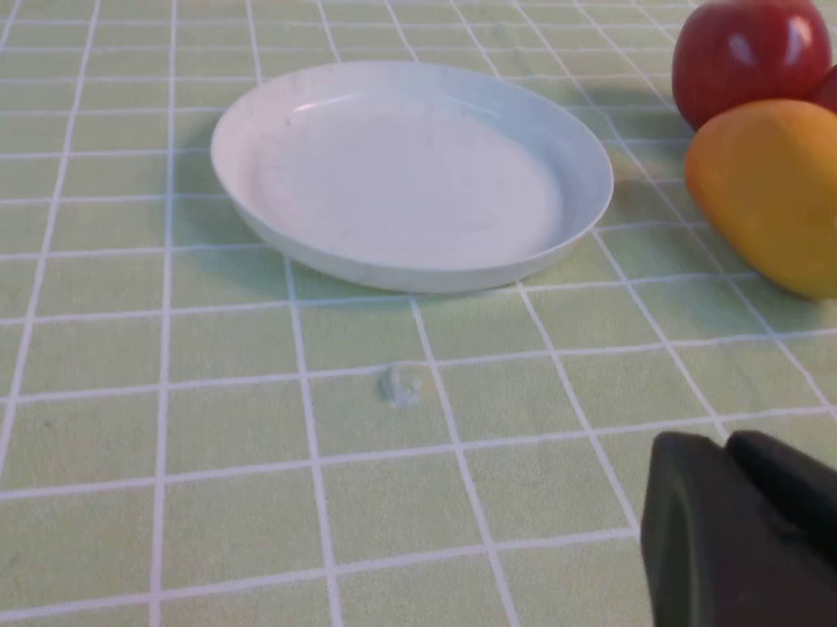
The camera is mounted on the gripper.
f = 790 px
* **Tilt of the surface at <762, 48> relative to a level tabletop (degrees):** 60
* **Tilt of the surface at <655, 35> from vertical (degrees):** 90
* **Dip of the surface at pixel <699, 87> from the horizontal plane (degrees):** 87
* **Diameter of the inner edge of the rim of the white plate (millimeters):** 178
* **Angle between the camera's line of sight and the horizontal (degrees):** 41
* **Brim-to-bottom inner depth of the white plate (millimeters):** 17
